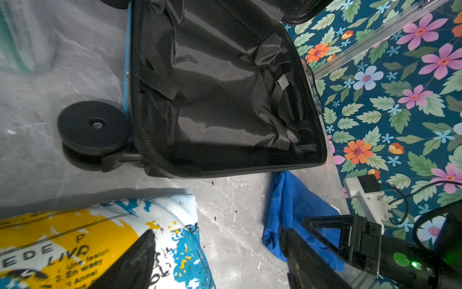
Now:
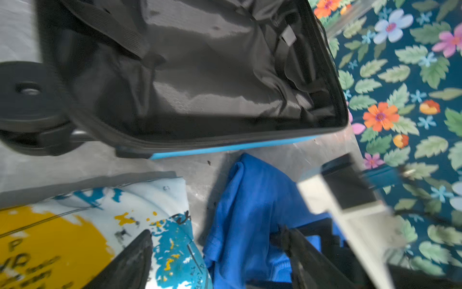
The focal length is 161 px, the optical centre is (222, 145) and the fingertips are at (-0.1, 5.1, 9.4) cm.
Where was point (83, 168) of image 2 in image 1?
[118, 181]
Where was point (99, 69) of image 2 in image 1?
[148, 111]
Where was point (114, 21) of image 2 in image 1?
[161, 79]
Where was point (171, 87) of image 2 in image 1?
[190, 121]
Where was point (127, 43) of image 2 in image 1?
[165, 92]
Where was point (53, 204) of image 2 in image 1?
[103, 210]
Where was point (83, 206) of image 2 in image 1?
[123, 213]
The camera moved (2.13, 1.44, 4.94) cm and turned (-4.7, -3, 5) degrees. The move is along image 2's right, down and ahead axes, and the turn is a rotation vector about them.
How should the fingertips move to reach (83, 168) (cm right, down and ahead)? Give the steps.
Match in image 1: (118, 181)
Lens distortion: small
With the camera's turn undone = (118, 181) rotated by (4.7, 3, -5) degrees = (134, 175)
Parallax in x = 134 - 83 = 51 px
Pixels from centre = 134 - 222 = -88 px
Depth = (focal length * move right - pixels from centre * move ahead) / parallax = (161 * 2.13 - (-88) * 4.94) / 51 = (342.93 - (-434.72)) / 51 = 777.65 / 51 = 15.2 cm
Right of the camera: about -13.1 cm
Down from the camera: about 2.0 cm
Offset = (right, down, depth) - fingertips = (-13.1, 2.0, 15.2) - (-0.1, 5.1, 9.4) = (-13.0, -3.1, 5.8) cm
Between the fingers? no
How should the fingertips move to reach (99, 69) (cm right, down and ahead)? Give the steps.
Match in image 1: (148, 111)
Lens distortion: small
With the camera's turn undone = (148, 111) rotated by (4.7, 3, -5) degrees = (153, 104)
Parallax in x = 153 - 99 = 54 px
Pixels from centre = 153 - 222 = -69 px
Depth = (focal length * move right - pixels from centre * move ahead) / parallax = (161 * 2.13 - (-69) * 4.94) / 54 = (342.93 - (-340.86)) / 54 = 683.79 / 54 = 12.7 cm
Right of the camera: about -9.7 cm
Down from the camera: about -5.6 cm
Offset = (right, down, depth) - fingertips = (-9.7, -5.6, 12.7) - (-0.1, 5.1, 9.4) = (-9.6, -10.7, 3.3) cm
Between the fingers? no
